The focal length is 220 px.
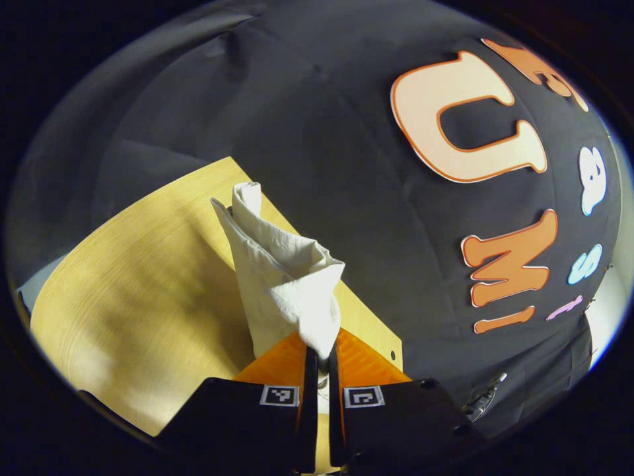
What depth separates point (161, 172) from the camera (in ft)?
1.393

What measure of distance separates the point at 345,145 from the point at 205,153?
36.0cm

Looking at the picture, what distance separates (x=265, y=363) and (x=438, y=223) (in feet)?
1.608

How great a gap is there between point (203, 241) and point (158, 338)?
0.221m

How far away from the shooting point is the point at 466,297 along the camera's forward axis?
0.559 meters

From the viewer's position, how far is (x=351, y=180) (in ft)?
1.471

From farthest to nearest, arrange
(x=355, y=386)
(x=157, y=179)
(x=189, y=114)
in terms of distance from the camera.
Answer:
(x=157, y=179) > (x=189, y=114) > (x=355, y=386)

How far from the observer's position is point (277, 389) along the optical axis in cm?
5.8

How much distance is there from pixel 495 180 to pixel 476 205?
0.084m

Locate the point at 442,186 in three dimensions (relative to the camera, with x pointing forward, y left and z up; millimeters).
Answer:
(380, -266, 127)

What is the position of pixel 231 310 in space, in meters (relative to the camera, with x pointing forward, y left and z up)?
(0.340, 0.156, -0.148)

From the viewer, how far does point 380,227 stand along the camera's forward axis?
514mm

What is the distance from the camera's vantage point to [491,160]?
0.289 metres

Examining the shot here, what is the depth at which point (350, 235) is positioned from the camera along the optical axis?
56.3 cm

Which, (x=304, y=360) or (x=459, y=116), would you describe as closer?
(x=304, y=360)

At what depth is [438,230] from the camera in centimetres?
45.5

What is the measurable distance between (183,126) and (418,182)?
547mm

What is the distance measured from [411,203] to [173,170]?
608 millimetres

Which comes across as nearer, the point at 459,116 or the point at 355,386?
the point at 355,386

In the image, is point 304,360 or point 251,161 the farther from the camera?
point 251,161

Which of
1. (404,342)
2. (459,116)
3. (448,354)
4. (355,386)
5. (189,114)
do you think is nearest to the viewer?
(355,386)

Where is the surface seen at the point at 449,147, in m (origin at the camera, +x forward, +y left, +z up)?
(0.318, -0.257, 0.202)

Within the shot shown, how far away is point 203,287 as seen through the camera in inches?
12.51
